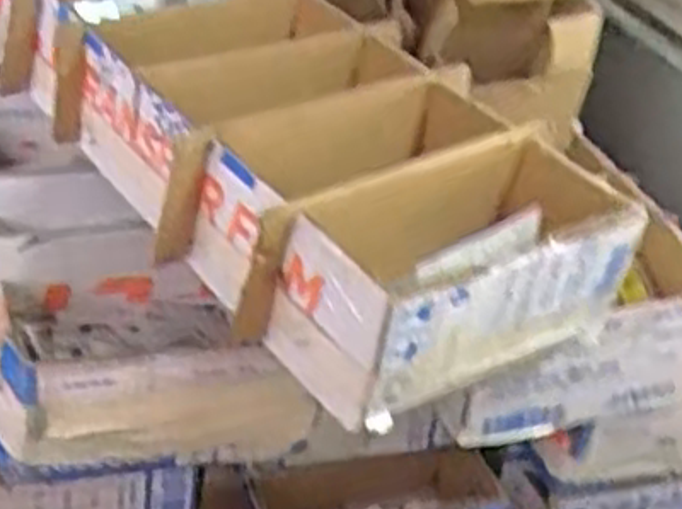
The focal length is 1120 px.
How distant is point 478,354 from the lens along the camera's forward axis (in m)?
0.517

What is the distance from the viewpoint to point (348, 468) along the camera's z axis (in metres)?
0.807

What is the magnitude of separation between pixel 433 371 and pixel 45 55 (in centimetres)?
34.2

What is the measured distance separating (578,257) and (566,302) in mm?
25

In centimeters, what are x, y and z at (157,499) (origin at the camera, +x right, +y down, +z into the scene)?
(-10.1, 13.6, 61.0)

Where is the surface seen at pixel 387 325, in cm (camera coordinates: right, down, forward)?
(1.9, 2.9, 45.5)

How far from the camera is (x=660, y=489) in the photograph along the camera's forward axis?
2.416 feet

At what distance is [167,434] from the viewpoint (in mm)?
556

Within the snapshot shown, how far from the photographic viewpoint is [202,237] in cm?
56.7

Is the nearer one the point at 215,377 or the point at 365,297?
the point at 365,297

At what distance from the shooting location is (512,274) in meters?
0.490

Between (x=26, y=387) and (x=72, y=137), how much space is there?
0.653ft

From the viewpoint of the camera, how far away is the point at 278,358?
54.0cm

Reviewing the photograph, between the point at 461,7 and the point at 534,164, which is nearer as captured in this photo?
the point at 534,164

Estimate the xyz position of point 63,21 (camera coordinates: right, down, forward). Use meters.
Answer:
(-0.159, -0.134, 0.636)

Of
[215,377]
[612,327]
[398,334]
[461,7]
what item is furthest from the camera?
[461,7]

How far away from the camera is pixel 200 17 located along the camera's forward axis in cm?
65.7

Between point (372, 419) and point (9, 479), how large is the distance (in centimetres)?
19.6

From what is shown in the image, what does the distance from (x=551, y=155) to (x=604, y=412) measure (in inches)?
6.39

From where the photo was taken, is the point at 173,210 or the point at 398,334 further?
the point at 173,210

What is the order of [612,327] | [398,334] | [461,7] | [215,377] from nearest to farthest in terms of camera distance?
[398,334] < [215,377] < [612,327] < [461,7]

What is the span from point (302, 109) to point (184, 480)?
211 millimetres

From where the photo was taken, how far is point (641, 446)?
0.707 meters
